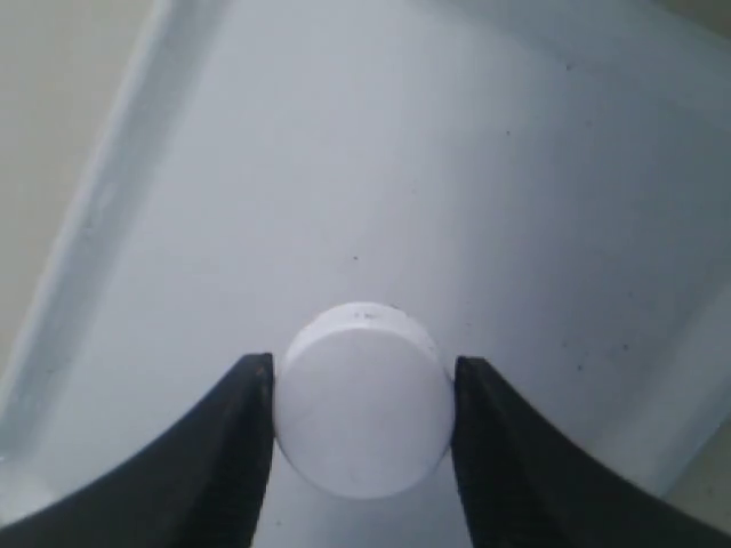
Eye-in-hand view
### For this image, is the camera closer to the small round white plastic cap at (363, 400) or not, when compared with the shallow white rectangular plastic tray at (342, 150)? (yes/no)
Yes.

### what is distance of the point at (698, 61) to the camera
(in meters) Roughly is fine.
Around 0.14 m.

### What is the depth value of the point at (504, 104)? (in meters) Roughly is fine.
Around 0.15 m.

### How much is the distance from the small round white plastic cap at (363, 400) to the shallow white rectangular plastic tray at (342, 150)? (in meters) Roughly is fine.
Around 0.08 m.

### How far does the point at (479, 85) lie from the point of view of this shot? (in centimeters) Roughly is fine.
Around 15 cm.

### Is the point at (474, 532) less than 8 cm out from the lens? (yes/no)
Yes.

